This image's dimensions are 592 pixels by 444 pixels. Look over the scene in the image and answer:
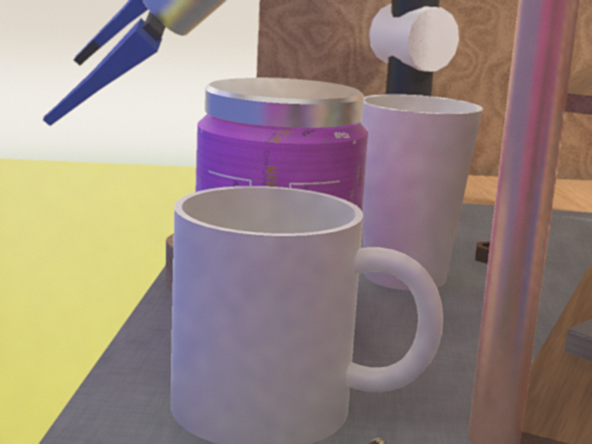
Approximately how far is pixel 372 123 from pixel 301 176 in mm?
121

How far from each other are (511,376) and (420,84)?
0.48 m

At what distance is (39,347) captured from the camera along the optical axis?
2586mm

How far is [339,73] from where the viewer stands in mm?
872

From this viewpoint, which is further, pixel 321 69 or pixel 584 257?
pixel 321 69

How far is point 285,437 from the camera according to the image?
0.36 m

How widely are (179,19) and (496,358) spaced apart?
1.088 ft

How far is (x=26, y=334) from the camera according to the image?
2.67m

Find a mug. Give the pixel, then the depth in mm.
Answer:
(278, 314), 350 mm

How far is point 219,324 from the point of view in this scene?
35.4 cm

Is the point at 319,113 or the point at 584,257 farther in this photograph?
the point at 584,257

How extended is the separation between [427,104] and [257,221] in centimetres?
21.0

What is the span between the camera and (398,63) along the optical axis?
80.5 cm

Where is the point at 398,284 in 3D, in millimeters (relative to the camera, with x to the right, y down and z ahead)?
(62, 38, 557)

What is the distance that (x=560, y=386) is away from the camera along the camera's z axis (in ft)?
1.38

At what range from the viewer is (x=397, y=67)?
806 millimetres

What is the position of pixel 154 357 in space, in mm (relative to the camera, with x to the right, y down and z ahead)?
(-69, 66, 444)

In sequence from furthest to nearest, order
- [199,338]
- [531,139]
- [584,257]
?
[584,257]
[199,338]
[531,139]
